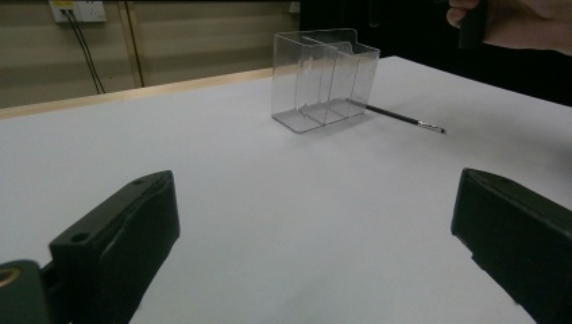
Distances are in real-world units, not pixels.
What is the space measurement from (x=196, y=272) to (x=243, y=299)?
0.04 metres

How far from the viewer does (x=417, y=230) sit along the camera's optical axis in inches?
8.99

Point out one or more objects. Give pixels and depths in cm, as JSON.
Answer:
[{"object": "organizer", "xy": [324, 77], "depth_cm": 32.1}]

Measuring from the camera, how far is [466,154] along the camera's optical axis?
0.34 metres

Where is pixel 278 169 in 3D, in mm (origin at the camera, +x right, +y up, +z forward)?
(-6, -7, 281)

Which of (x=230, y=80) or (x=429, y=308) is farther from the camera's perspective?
(x=230, y=80)

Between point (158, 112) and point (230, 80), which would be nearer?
point (158, 112)

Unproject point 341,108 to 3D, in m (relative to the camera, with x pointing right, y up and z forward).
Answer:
(0.072, 0.067, 0.368)

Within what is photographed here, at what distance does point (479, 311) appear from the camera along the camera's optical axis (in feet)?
0.57

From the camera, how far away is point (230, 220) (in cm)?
22.1

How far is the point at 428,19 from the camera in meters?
0.99

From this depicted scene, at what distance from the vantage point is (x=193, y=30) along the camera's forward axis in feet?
4.64

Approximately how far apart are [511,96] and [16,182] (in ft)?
2.30

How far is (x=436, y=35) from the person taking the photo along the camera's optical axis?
0.97 metres

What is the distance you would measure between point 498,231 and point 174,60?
1.57 metres

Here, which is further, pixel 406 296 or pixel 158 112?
pixel 158 112

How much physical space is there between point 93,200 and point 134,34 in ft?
4.28

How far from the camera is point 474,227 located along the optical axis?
8.2 centimetres
